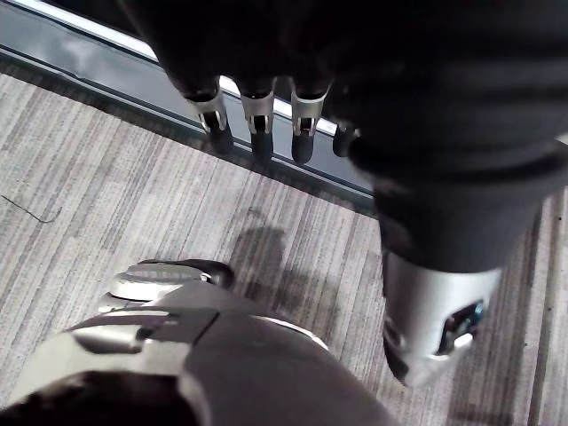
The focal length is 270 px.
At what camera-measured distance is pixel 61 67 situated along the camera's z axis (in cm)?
44.3

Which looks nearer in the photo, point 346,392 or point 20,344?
point 346,392

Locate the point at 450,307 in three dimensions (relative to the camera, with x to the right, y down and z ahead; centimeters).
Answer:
(4.8, 2.6, 8.2)

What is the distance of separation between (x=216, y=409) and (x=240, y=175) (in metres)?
0.515

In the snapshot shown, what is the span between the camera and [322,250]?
1.920 ft

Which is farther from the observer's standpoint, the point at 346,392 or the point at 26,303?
the point at 26,303

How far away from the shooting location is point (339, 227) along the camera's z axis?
598 mm

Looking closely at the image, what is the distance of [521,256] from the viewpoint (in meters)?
0.636

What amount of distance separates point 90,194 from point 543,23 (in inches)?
26.13

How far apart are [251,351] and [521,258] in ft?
2.435

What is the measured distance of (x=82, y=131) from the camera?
552mm

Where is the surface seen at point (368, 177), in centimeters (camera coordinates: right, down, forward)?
(2.0, -1.1, 7.0)

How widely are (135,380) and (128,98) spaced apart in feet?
1.552

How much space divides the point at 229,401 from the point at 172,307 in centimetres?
11.7

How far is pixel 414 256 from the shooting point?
0.076m

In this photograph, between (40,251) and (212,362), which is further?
(40,251)

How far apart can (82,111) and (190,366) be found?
0.644 metres

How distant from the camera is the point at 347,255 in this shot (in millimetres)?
590

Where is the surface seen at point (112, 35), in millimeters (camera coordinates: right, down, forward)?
(-298, -305, 443)

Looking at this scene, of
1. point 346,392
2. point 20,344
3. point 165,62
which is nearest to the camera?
point 165,62

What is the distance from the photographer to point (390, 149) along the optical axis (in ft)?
0.203

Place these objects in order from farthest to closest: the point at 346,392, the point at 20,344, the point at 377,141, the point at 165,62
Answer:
the point at 20,344 → the point at 346,392 → the point at 165,62 → the point at 377,141

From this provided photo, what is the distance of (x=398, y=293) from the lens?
88mm
